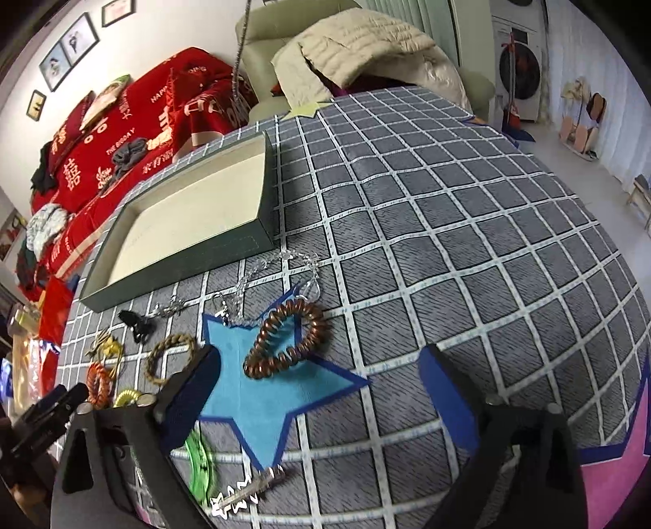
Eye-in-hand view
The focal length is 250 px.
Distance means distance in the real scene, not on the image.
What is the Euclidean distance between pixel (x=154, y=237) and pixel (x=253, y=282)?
Estimated: 7.9 inches.
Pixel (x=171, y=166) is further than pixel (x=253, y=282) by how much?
Around 10.0 inches deeper.
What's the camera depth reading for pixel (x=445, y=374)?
It's 3.1 inches away.
